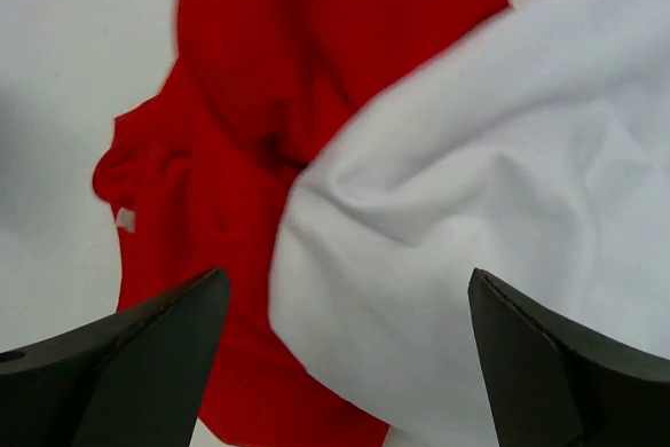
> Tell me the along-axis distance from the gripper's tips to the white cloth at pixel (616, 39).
16.1 centimetres
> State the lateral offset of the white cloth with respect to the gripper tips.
Right: 14.6 centimetres
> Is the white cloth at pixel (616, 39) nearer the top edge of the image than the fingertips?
Yes
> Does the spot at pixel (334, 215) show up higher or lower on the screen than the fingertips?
Higher
